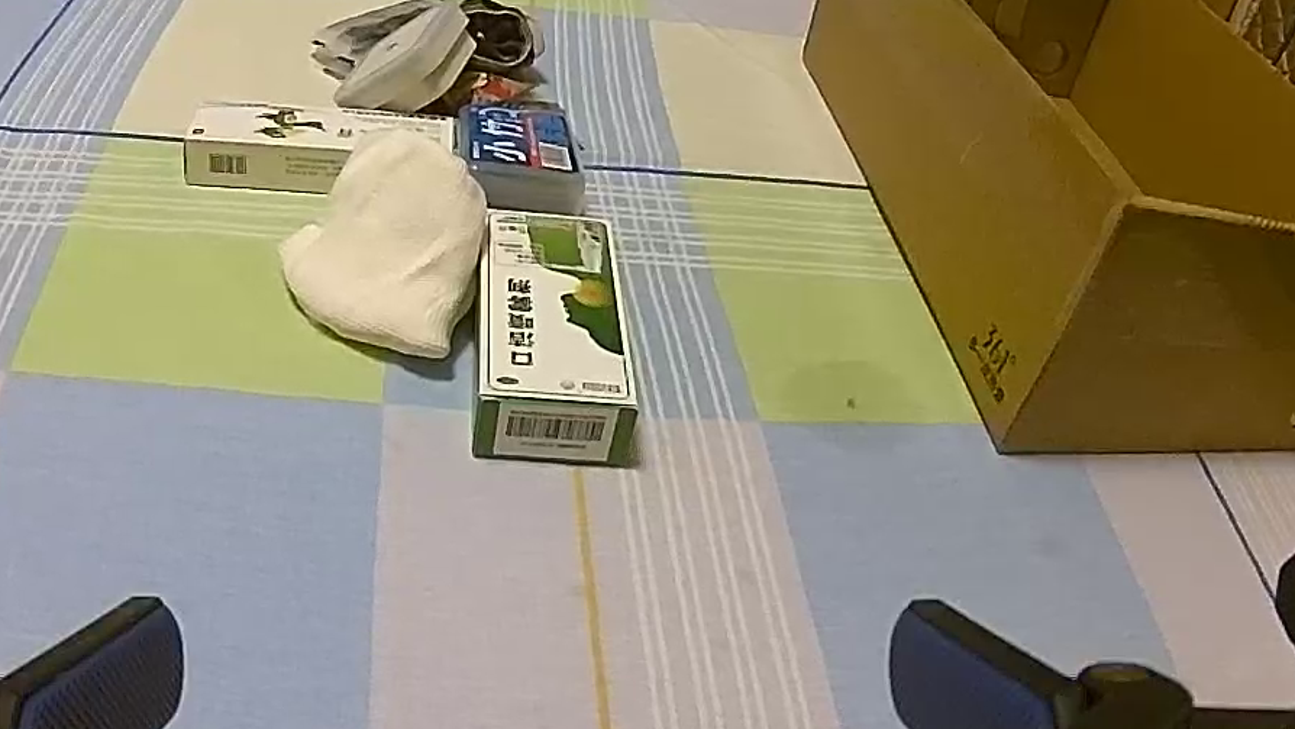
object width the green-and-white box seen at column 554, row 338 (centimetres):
5.5
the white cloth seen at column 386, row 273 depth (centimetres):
41.4
